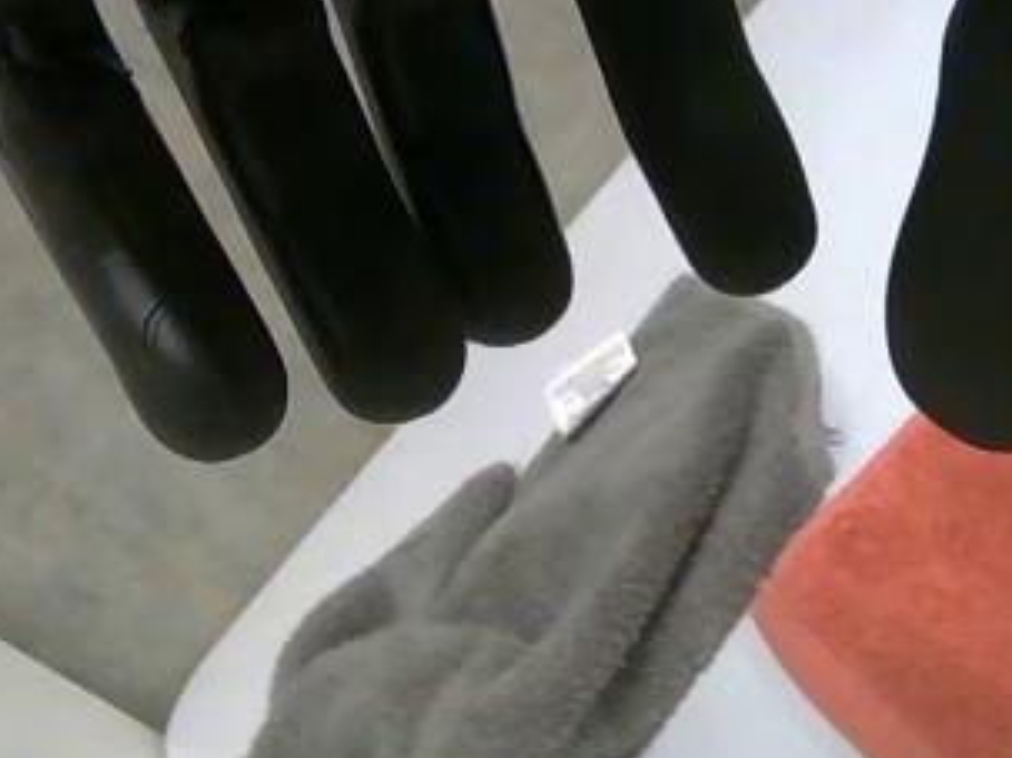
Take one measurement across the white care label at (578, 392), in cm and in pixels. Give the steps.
Real size ≈ 4.8 cm
Edges: (551, 420), (629, 342)
Apparent size = √((629 − 551)² + (420 − 342)²) = 110 px
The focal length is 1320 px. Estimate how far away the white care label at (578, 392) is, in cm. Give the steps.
Distance from the camera = focal length × real size / apparent size = 1320 × 4.8 / 110 = 57.6 cm
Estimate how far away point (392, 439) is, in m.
0.795
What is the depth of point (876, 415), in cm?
44.5
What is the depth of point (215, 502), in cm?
78.1
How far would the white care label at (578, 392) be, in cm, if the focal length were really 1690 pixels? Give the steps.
Distance from the camera = focal length × real size / apparent size = 1690 × 4.8 / 110 = 73.7 cm
